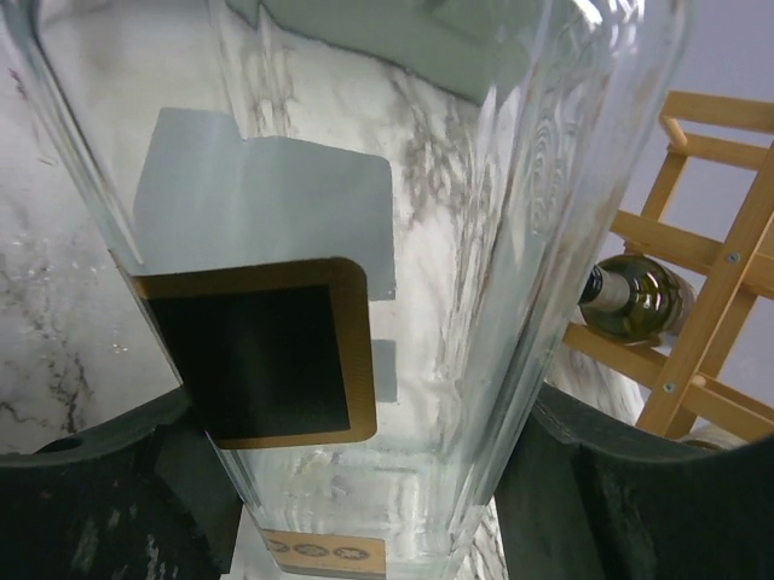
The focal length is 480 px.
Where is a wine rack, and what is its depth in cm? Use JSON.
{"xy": [738, 265], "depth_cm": 33.3}
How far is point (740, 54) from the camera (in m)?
0.583
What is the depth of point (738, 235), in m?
0.335
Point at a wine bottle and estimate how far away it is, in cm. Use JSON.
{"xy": [635, 301], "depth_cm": 35.7}
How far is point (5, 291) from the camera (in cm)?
14.9
